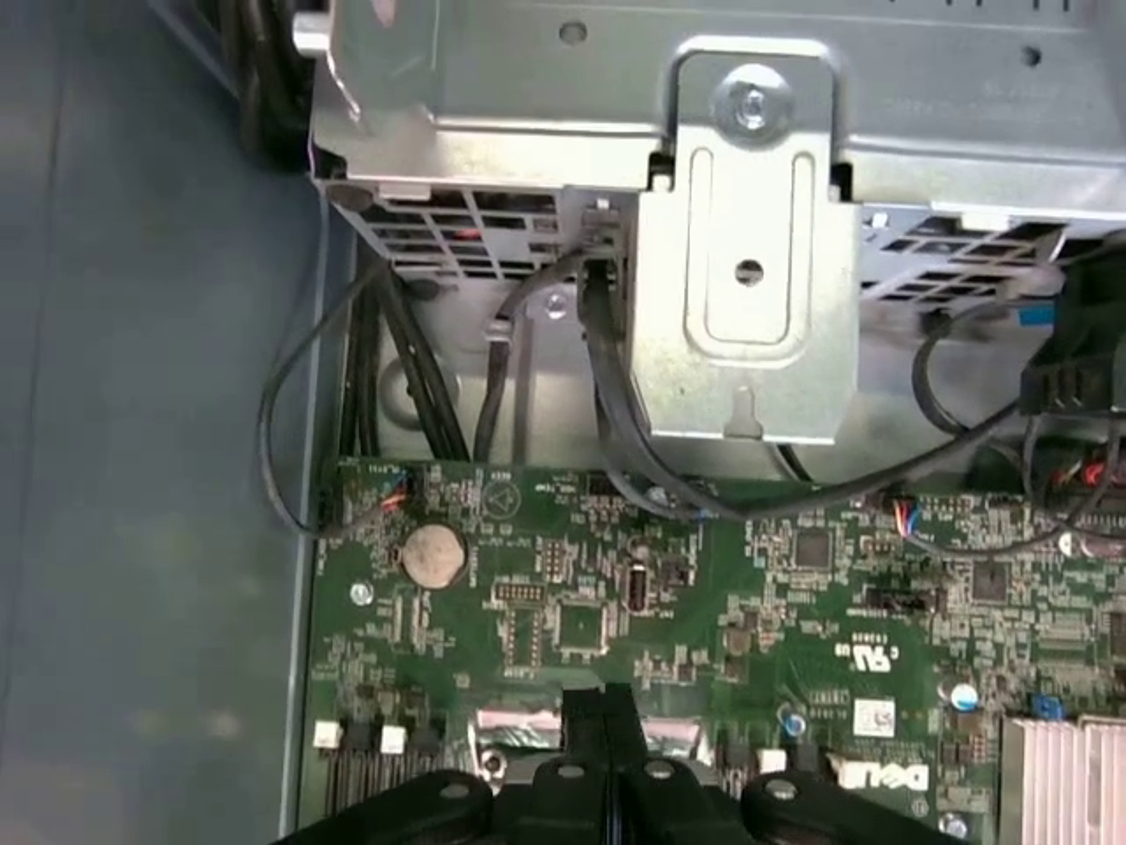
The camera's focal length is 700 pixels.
> Does a 1.5 inches opening suffice to grasp the round silver coin battery @ (431,555) across its width?
Yes.
> How far off is the silver sheet-metal drive cage @ (748,264) from the green printed motherboard @ (579,599)?
4.8 inches.
> What's nearer the camera in this picture, the silver sheet-metal drive cage @ (748,264) or the green printed motherboard @ (579,599)?
The silver sheet-metal drive cage.
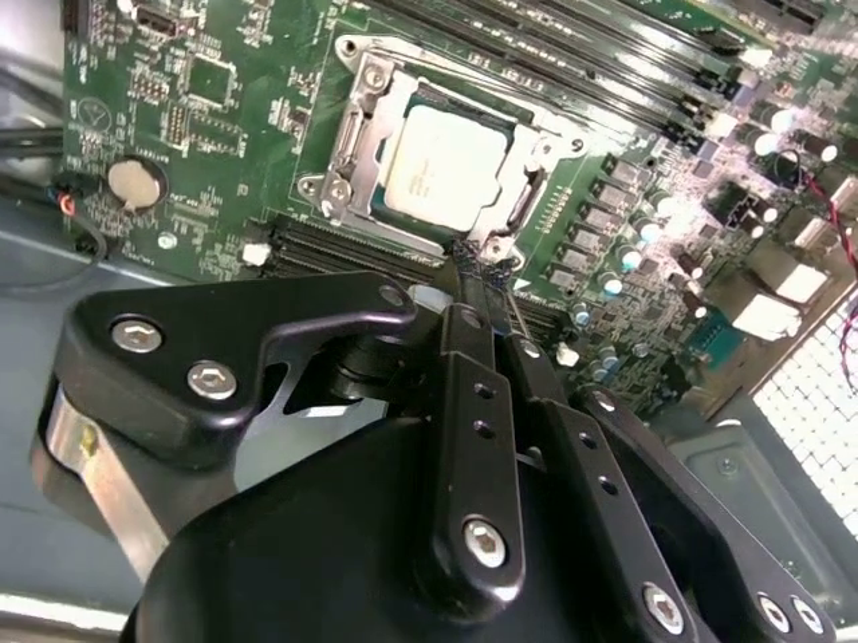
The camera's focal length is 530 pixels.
> Does a 1 inch opening suffice to grasp the cpu @ (443,161) across its width?
No.
